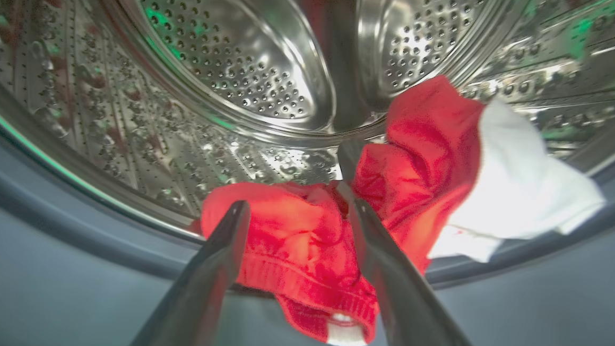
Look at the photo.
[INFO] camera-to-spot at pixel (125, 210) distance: 16.5 cm
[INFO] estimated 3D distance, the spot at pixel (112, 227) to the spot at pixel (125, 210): 1.5 cm
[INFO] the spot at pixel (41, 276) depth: 11.1 cm
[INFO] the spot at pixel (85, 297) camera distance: 12.2 cm
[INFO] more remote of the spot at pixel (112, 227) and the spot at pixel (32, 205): The spot at pixel (112, 227)
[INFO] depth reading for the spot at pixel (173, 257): 16.7 cm
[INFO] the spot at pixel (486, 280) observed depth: 14.5 cm
